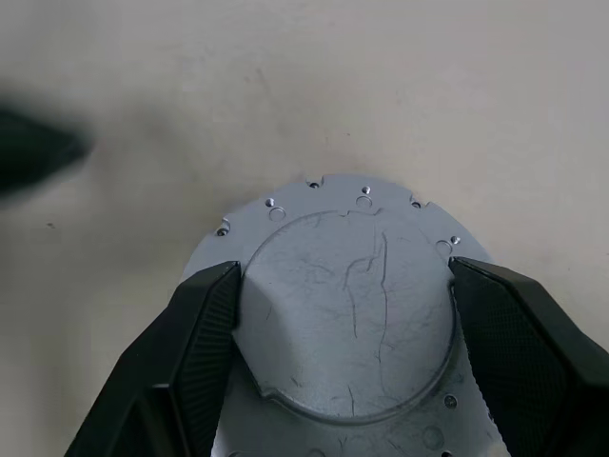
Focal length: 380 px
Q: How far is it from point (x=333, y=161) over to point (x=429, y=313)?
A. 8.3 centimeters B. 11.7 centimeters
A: A. 8.3 centimeters
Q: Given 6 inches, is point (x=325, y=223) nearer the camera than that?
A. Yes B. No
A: A. Yes
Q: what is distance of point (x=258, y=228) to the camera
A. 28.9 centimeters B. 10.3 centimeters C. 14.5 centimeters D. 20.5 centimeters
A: B. 10.3 centimeters
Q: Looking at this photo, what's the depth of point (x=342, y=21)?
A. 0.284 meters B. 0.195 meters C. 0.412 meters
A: B. 0.195 meters
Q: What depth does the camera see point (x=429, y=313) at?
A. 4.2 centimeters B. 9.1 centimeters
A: B. 9.1 centimeters
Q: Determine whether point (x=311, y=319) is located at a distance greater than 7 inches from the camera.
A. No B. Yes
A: A. No
